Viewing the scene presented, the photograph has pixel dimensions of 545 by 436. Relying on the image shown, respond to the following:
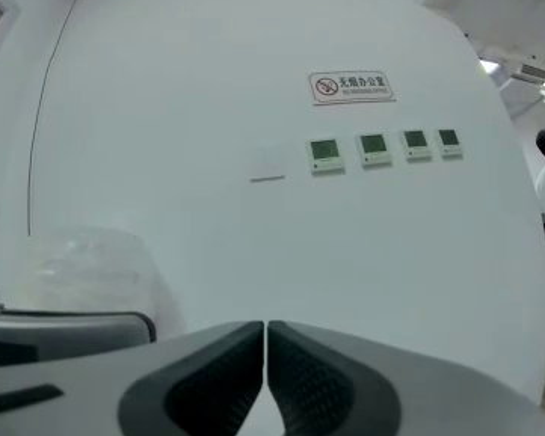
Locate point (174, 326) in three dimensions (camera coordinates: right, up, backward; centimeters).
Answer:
(-23.3, -26.4, -48.9)

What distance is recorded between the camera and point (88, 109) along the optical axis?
0.590 meters

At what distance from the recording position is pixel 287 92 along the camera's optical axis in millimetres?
591

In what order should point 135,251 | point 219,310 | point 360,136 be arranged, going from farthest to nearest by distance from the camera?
point 360,136 > point 219,310 > point 135,251

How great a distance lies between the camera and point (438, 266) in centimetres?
51.5

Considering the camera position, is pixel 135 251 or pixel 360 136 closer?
pixel 135 251

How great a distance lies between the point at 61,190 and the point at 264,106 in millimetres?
679

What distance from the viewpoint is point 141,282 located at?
36.2cm

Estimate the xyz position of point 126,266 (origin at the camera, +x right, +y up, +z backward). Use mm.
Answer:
(-245, -83, -335)

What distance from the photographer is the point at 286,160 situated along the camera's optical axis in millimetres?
557

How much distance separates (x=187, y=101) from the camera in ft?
1.924

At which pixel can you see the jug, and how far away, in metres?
(83, 264), 0.291 metres

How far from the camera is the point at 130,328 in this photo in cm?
8.7

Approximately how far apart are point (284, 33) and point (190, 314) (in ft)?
2.923

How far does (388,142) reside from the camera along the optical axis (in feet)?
1.857

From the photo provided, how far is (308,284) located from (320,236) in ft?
0.379

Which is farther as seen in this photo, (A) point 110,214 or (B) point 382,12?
(B) point 382,12

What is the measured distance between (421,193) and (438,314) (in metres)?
0.319
